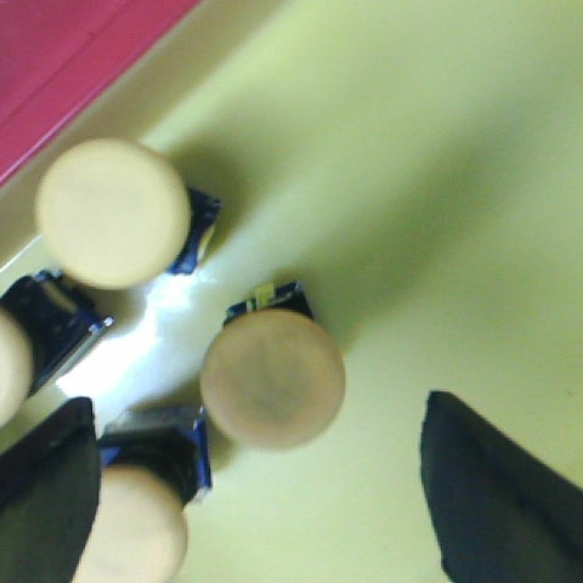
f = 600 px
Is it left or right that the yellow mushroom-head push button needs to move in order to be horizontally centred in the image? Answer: Right.
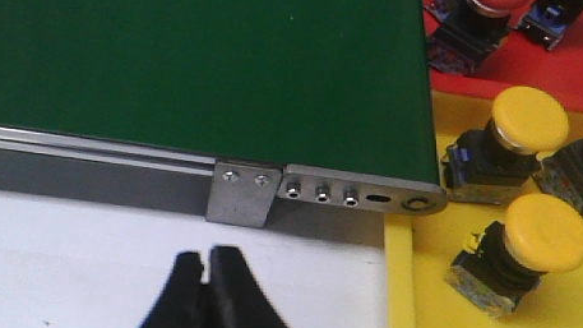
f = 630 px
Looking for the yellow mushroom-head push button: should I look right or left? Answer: Right.
